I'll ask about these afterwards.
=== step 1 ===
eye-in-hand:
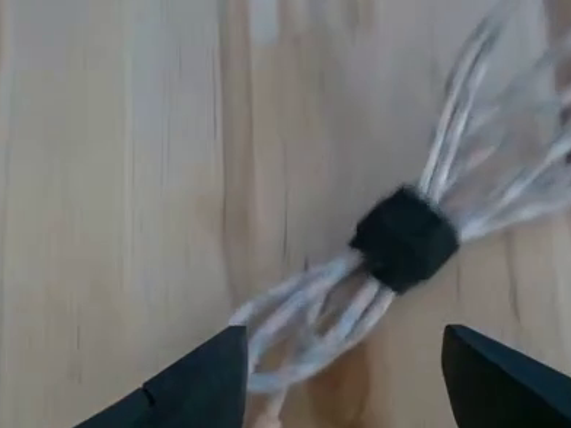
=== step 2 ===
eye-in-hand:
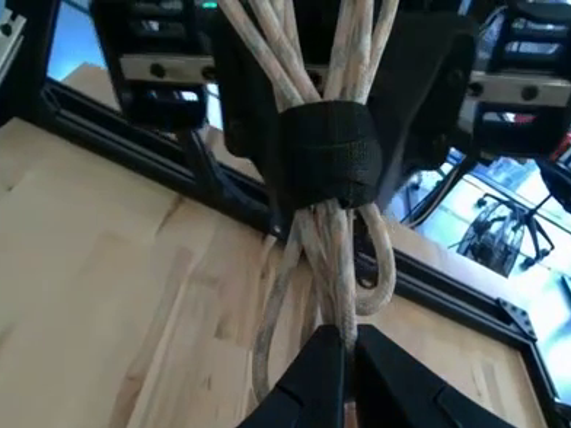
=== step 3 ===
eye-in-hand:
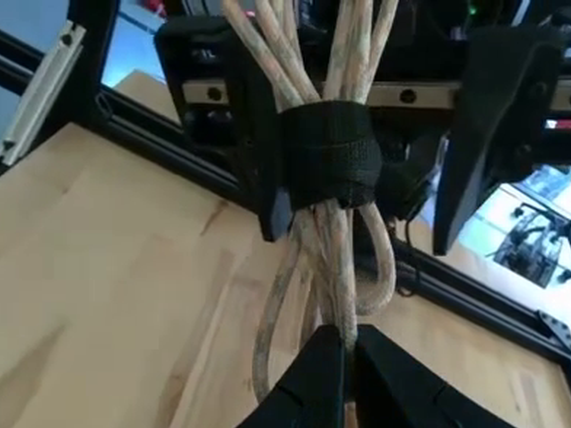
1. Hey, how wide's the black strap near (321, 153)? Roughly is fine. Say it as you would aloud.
twenty-two millimetres
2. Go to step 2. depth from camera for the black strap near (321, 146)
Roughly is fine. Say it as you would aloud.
ninety-nine millimetres
